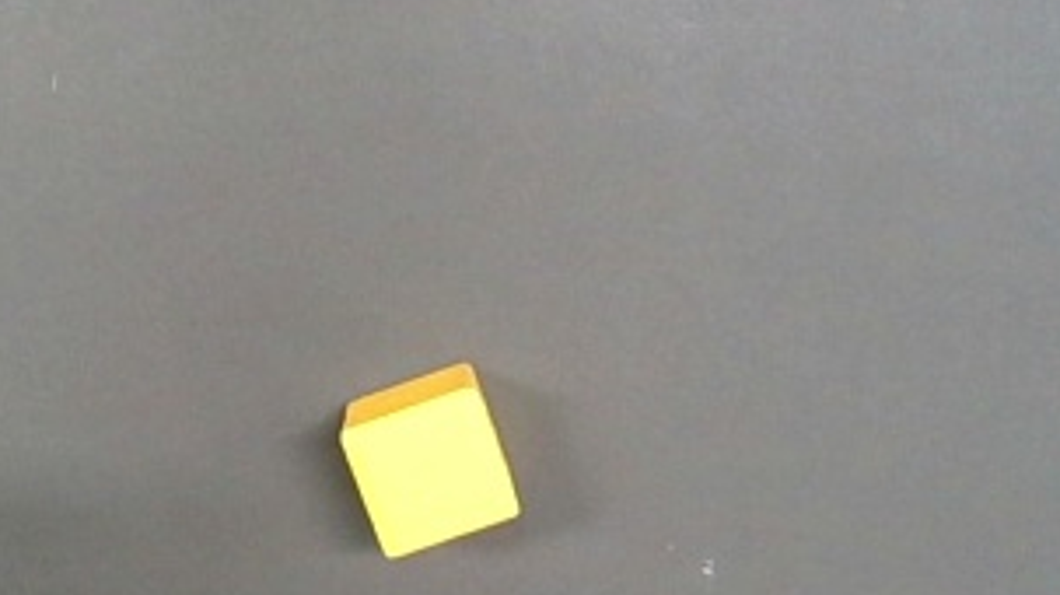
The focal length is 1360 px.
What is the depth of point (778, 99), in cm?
49.3
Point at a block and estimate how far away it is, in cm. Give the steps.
Pixel: (428, 463)
Edge pixels: (353, 487), (499, 438)
Size in the image = sqrt((499 - 353)^2 + (487 - 438)^2) = 154 px
Actual size: about 5.4 cm
Depth = focal length * actual size / size in the image = 1360 * 5.4 / 154 = 47.7 cm
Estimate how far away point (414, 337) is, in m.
0.512
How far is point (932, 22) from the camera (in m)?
0.487
